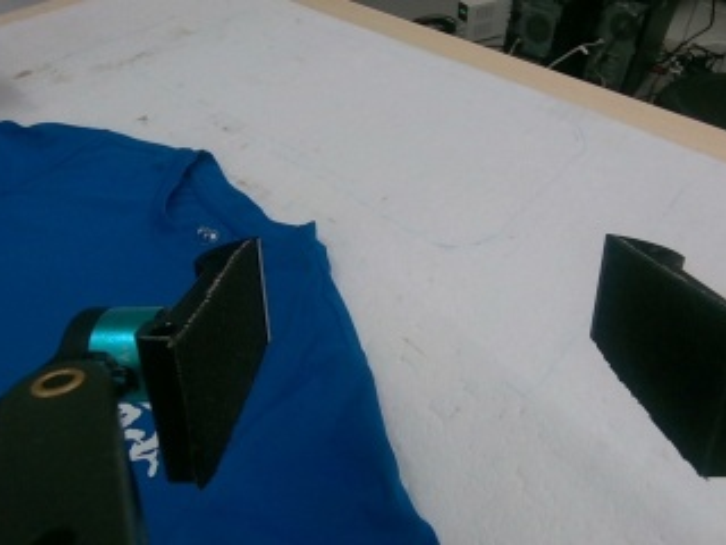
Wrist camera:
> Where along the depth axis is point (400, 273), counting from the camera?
It's 28.3 cm away.
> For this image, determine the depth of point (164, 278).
Maybe 28.6 cm.
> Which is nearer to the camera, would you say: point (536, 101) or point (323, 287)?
That would be point (323, 287).
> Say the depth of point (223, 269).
Looks like 9.0 cm.
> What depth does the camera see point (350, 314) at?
I'd estimate 26.6 cm.
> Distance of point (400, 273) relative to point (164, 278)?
The distance is about 13.5 cm.
